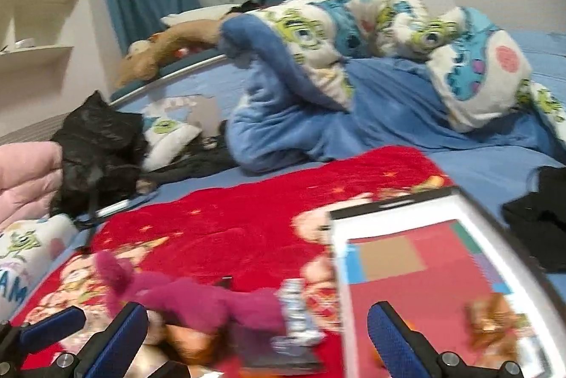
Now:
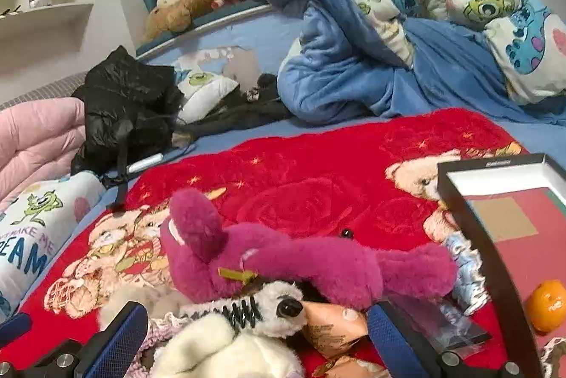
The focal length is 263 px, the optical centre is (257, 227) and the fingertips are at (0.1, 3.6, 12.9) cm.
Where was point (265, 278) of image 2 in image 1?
[149, 309]
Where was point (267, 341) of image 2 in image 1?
[146, 347]
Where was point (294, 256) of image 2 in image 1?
[165, 295]
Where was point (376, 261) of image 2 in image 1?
[215, 301]
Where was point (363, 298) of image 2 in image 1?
[203, 326]
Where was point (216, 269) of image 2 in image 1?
[123, 303]
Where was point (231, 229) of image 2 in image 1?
[136, 275]
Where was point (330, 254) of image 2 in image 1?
[185, 295]
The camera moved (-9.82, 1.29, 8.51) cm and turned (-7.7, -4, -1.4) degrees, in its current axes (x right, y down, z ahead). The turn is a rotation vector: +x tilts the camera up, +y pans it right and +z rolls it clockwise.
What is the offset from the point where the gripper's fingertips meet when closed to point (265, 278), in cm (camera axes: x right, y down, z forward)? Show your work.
In image 1: (149, 309)
Lens distortion: too large to triangulate
Estimated depth: about 16.6 cm
Right of the camera = (x - centre x) * depth / focal length = (265 - 257) * 16.6 / 263 = 0.5 cm
Down from the camera = (y - centre y) * depth / focal length = (278 - 227) * 16.6 / 263 = 3.2 cm
From the fingertips = (right, down, depth) - fingertips = (0.5, 3.2, 16.6) - (0.1, 3.6, 12.9) = (0.4, -0.4, 3.7) cm
If I closed now, would that point be between the fingertips? no
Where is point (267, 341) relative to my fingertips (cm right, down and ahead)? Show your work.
In image 1: (146, 347)
Lens distortion: too large to triangulate
Estimated depth: about 14.0 cm
Right of the camera: about 0.6 cm
Down from the camera: about 6.5 cm
From the fingertips = (right, down, depth) - fingertips = (0.6, 6.5, 14.0) - (0.1, 3.6, 12.9) = (0.5, 2.9, 1.1) cm
If I closed now, would that point be between the fingertips? no
